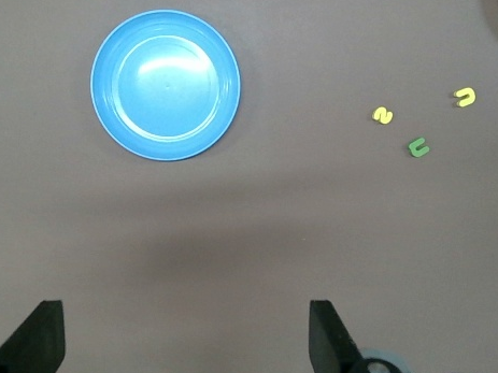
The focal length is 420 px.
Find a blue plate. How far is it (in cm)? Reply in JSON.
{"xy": [166, 72], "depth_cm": 56.6}
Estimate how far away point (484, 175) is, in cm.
59.6
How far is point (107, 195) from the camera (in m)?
0.593
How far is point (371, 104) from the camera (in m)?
0.581
